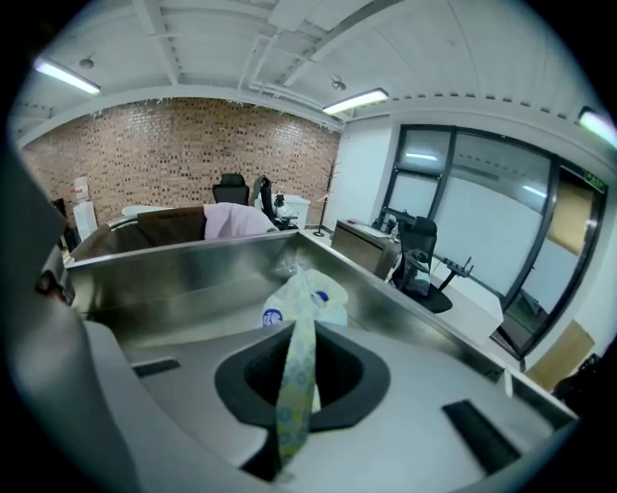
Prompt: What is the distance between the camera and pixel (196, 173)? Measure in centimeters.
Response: Approximately 220.2 cm.

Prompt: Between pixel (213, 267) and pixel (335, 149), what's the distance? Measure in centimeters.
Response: Approximately 396.7 cm.

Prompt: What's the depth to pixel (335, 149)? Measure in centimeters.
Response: Approximately 318.7 cm.

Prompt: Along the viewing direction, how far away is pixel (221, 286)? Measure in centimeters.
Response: Approximately 21.2 cm.

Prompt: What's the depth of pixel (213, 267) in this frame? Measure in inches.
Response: Approximately 7.6 in.

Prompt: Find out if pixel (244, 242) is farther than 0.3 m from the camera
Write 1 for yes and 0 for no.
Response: 0

